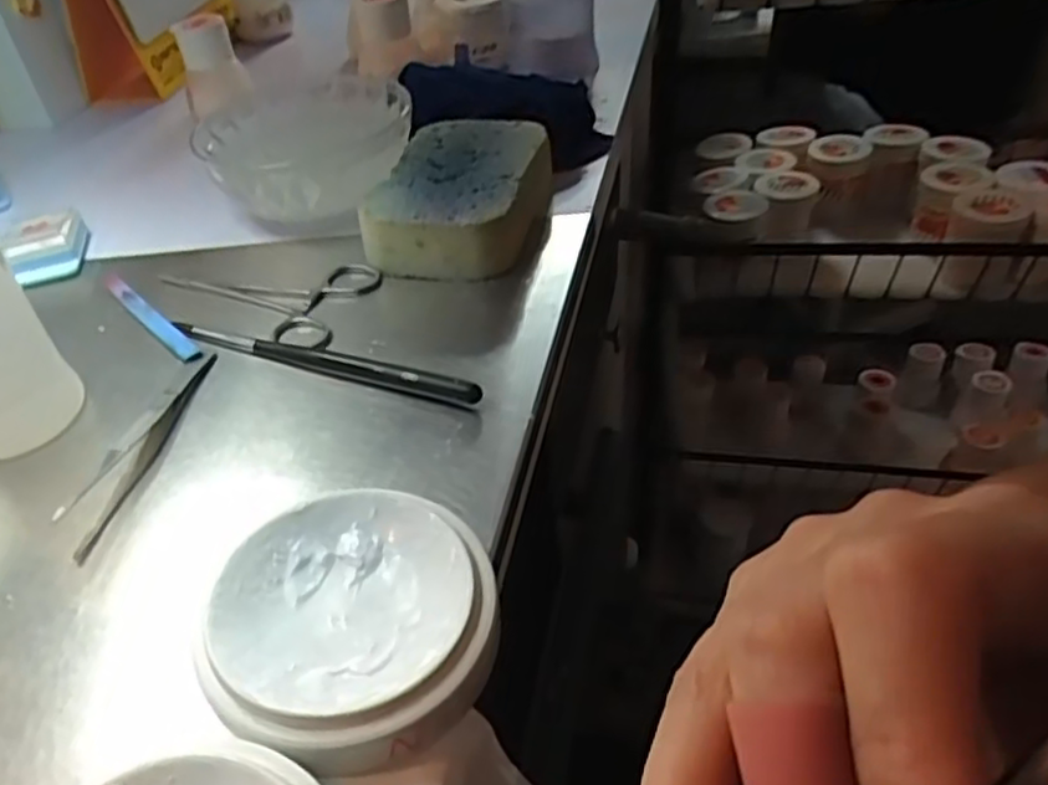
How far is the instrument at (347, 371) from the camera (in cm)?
36.3
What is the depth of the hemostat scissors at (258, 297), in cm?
42.2
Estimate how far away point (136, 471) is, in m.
0.333
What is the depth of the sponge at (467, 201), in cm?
43.0
